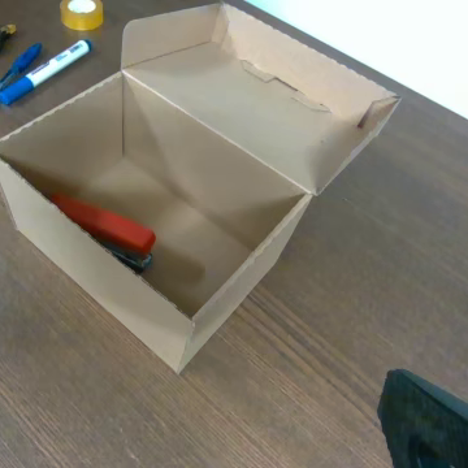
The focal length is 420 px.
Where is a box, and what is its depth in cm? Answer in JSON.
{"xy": [203, 142], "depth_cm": 34.7}
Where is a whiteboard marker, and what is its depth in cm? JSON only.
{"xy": [64, 59], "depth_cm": 49.7}
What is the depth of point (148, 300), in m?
0.269
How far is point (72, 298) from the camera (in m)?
0.345
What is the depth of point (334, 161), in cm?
33.8
